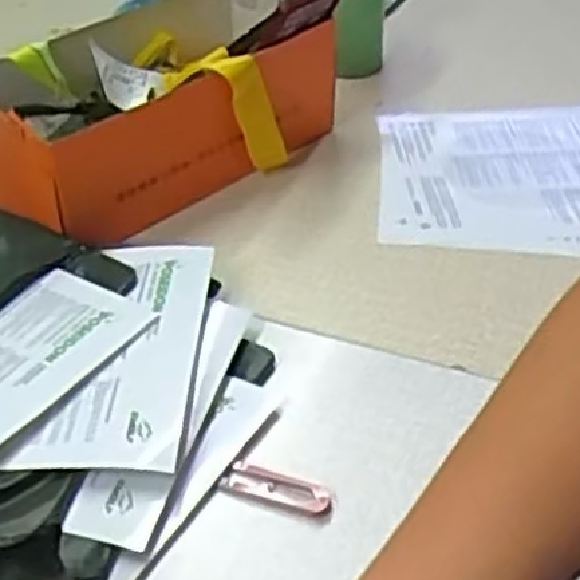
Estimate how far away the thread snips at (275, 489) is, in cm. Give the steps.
Endpoints: (226, 473), (332, 505)
Actual size ≈ 6.9 cm
Apparent size = sqrt((332 - 226)^2 + (505 - 473)^2) = 111 px
Focal length ≈ 930 px
Distance from the camera = focal length * actual size / apparent size = 930 * 6.9 / 111 = 57.8 cm
